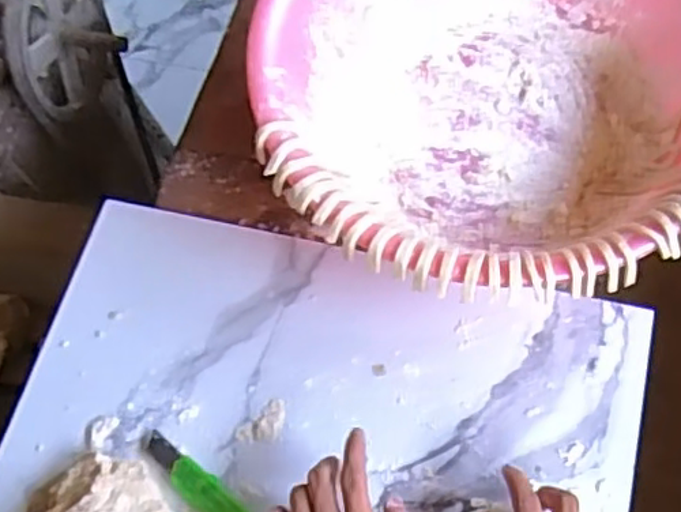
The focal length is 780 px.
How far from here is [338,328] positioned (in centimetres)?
67.0

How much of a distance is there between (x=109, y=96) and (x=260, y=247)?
636mm

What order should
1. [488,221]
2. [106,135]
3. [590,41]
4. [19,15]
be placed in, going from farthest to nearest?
[106,135], [19,15], [590,41], [488,221]

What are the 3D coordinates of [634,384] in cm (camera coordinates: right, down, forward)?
(24.3, 10.6, 61.7)

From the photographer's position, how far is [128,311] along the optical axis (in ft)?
2.295

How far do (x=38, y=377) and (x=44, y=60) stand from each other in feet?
1.562

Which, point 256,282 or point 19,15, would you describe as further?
point 19,15

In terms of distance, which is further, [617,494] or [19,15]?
[19,15]

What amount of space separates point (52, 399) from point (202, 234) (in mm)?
185

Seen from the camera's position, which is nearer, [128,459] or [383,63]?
[128,459]

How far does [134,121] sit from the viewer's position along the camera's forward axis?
4.201 ft

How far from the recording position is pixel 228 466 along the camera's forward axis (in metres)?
0.623

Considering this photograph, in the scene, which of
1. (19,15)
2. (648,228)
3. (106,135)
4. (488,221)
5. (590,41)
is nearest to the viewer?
(648,228)

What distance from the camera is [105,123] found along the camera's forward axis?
121.7 centimetres

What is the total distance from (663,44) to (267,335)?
45.0 centimetres

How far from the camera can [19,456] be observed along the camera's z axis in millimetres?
644

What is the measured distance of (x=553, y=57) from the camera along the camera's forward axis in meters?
0.782

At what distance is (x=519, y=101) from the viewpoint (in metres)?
0.761

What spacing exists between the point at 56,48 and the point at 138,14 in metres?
1.054

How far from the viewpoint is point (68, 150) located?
114.7 cm

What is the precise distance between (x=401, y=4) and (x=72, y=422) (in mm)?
490

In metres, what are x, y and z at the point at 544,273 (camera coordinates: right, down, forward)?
(0.149, 0.012, 0.560)

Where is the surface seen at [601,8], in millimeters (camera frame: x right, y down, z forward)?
(259, -244, 771)
